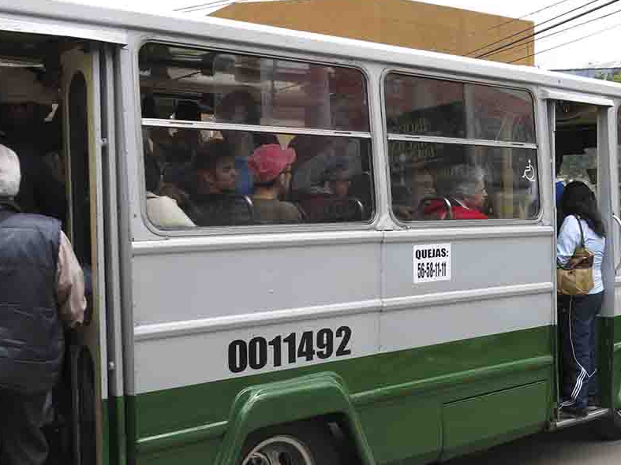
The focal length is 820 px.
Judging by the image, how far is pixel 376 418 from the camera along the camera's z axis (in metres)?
3.96

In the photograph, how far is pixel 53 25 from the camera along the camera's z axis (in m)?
2.96

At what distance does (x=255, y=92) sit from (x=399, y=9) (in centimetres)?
1464

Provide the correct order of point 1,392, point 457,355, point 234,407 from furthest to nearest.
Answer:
point 457,355, point 234,407, point 1,392

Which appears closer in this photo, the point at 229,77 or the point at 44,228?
the point at 44,228

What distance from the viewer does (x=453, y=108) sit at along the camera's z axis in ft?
14.5

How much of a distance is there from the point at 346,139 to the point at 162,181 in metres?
1.01

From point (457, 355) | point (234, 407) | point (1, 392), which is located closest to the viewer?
point (1, 392)

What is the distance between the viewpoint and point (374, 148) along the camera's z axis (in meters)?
4.01

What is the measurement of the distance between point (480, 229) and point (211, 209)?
171 centimetres

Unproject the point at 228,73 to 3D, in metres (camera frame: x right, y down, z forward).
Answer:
(-0.36, -0.69, 3.52)

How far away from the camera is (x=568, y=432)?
595cm

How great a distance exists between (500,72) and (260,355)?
2.25m

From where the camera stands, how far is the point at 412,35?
17.8 meters

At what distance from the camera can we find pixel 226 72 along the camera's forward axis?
3518mm

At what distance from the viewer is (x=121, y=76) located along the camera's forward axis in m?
3.15

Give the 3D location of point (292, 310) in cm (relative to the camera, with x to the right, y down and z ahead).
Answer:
(-8, 35, 363)

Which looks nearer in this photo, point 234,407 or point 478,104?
point 234,407

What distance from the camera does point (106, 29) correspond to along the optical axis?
3100mm

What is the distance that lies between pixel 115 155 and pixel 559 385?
11.4 ft

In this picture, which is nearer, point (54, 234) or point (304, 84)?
point (54, 234)

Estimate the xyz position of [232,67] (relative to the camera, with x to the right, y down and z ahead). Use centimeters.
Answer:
(-34, -72, 353)

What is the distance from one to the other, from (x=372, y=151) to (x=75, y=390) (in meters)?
1.78
